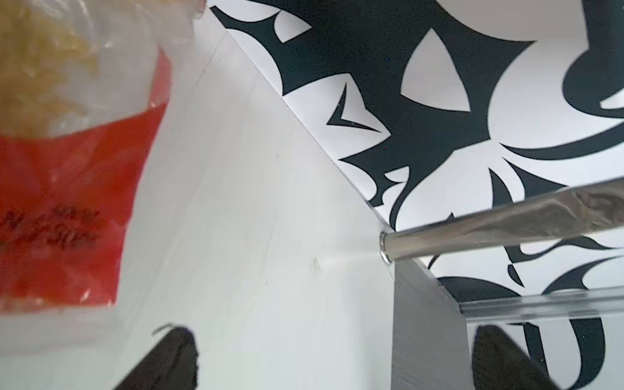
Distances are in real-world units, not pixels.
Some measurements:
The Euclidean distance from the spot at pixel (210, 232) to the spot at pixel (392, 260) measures 0.225 metres.
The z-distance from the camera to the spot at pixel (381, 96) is 0.424 metres.
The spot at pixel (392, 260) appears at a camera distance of 0.389 metres.
